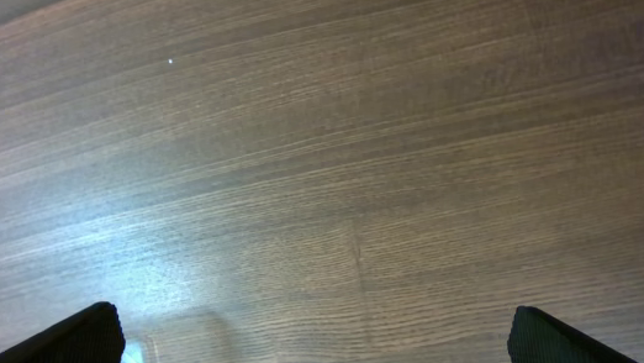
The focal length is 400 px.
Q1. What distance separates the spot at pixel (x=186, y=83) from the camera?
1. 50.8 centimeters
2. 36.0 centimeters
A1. 2

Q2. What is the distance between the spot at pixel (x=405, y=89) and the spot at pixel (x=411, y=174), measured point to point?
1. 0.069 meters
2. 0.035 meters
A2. 1

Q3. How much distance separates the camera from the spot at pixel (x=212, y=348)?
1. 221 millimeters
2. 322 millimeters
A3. 2

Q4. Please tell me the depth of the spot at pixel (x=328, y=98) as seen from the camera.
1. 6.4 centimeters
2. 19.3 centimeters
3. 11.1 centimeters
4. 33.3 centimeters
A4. 4

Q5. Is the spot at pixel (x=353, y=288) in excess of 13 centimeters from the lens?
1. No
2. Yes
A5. 2

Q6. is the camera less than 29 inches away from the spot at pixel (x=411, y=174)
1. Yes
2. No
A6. 1

